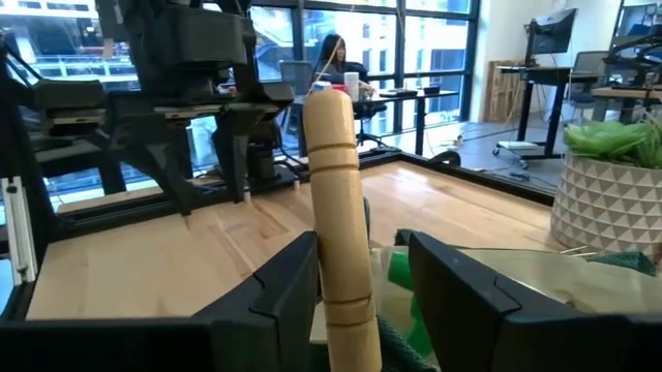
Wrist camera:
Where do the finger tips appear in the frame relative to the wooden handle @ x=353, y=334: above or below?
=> above
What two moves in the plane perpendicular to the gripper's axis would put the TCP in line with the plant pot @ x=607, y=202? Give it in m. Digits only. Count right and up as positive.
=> [0.316, -0.102]
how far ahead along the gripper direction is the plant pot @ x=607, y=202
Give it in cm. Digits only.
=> 27.3
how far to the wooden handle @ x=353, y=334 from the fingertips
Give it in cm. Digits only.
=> 2.8
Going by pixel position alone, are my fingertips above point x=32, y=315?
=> yes
